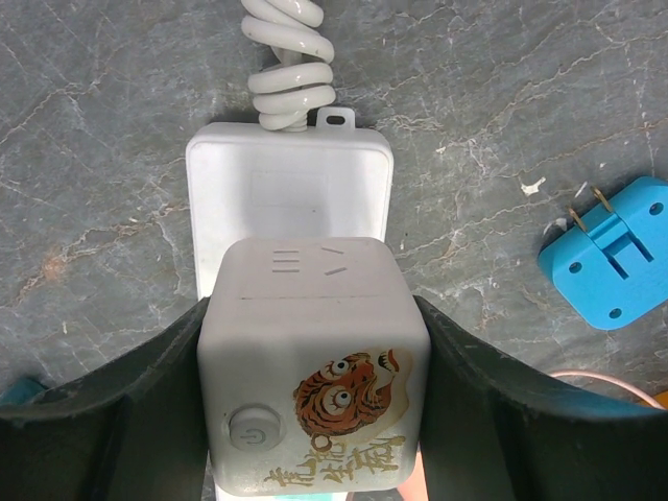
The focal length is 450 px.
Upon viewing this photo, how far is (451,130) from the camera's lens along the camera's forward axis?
0.636 feet

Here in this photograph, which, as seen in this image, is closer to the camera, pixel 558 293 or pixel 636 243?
pixel 636 243

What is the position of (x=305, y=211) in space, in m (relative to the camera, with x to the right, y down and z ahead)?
(-0.011, -0.015, 0.176)

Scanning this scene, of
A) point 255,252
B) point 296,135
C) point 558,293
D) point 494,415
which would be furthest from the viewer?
point 558,293

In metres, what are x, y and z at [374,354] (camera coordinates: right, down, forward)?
(0.009, 0.024, 0.104)

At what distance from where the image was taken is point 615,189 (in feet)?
0.680

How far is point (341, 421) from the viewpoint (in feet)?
0.362

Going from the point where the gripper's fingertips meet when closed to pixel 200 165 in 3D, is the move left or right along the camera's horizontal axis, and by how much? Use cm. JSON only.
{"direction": "left", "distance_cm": 4.3}

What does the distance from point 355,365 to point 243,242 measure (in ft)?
0.188

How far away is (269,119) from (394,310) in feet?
0.304

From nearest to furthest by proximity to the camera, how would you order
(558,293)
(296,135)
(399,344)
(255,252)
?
(399,344) → (255,252) → (296,135) → (558,293)

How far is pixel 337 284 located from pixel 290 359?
0.084 ft

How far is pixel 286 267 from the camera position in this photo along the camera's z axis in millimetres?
128

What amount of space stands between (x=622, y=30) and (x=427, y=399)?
163mm

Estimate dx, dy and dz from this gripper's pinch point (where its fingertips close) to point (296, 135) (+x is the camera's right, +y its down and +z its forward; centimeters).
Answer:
(-0.8, -6.3, 2.1)

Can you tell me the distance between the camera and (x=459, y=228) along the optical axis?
214 mm

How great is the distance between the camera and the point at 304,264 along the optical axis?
12.9 centimetres

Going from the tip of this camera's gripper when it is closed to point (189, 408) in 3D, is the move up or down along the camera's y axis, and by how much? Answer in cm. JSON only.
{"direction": "down", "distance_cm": 1.9}

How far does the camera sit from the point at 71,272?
0.722 ft

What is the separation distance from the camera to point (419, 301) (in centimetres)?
13.7

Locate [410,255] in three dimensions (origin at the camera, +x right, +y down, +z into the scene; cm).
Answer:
(3.7, 0.2, 22.0)

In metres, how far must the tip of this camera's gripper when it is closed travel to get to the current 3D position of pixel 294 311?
0.041

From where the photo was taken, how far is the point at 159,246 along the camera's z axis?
0.215 m

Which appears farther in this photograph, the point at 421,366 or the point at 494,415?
the point at 421,366

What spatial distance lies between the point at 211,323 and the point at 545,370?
21.4cm

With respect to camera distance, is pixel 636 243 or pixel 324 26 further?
pixel 636 243

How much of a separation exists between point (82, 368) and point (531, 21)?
0.276 metres
